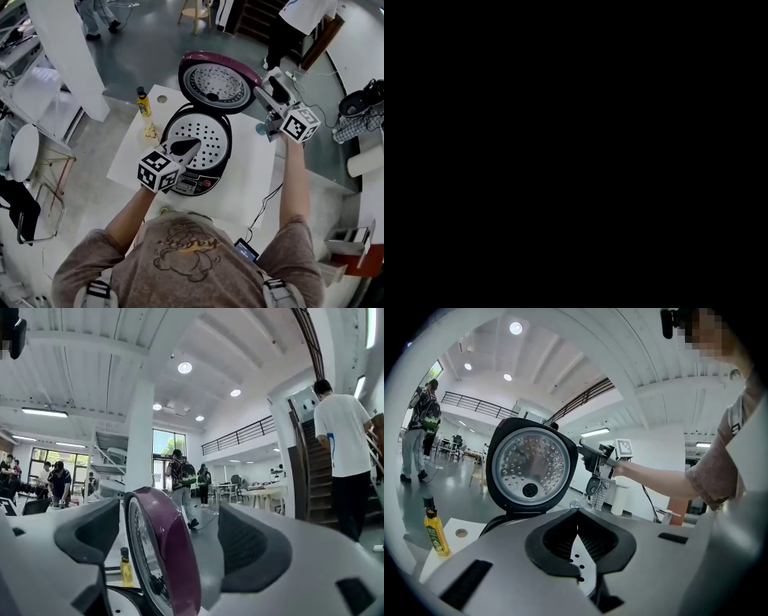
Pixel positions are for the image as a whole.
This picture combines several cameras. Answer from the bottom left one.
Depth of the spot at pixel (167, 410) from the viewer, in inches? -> Approximately 258.1 in
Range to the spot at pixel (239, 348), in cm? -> Approximately 418.7 cm
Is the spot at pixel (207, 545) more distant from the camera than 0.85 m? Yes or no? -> Yes
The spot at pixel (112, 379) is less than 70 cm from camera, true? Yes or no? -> No
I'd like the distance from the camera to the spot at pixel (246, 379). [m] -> Approximately 6.269 m
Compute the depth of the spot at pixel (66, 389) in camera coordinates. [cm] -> Approximately 128.5 cm
